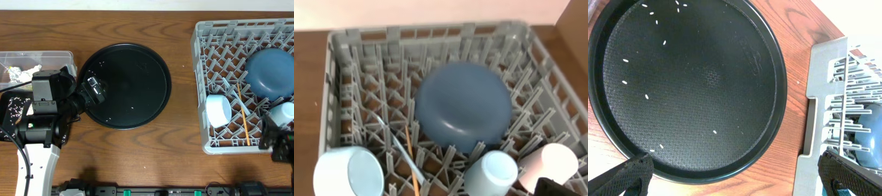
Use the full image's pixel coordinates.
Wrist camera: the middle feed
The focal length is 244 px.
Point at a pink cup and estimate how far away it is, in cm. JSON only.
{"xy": [550, 166], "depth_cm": 38.3}
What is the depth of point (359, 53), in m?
0.596
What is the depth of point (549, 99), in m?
0.533
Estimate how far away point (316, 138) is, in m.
0.509
